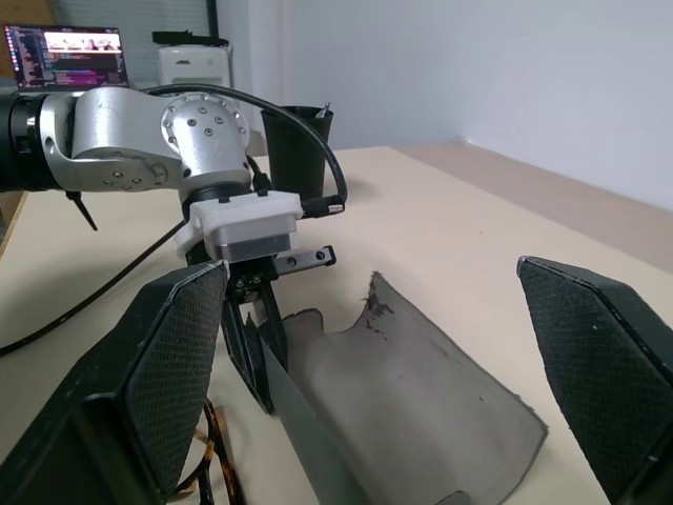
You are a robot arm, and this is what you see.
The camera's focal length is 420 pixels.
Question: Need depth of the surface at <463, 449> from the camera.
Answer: About 23.4cm from the camera.

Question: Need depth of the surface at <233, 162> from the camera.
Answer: About 26.4cm from the camera.

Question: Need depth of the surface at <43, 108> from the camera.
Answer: About 24.8cm from the camera.

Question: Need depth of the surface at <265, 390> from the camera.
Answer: About 25.5cm from the camera.

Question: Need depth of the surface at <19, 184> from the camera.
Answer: About 26.1cm from the camera.

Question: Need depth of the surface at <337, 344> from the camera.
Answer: About 31.2cm from the camera.

